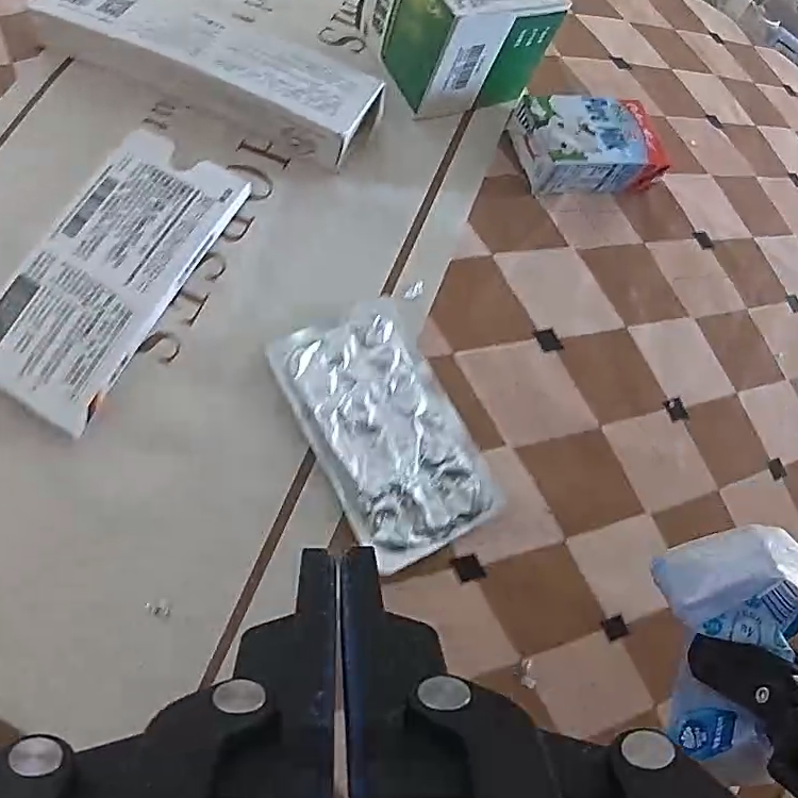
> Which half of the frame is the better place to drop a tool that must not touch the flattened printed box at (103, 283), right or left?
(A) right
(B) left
A
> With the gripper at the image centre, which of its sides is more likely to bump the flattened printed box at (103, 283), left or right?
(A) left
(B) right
A
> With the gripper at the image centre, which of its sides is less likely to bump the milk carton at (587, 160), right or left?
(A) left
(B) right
A
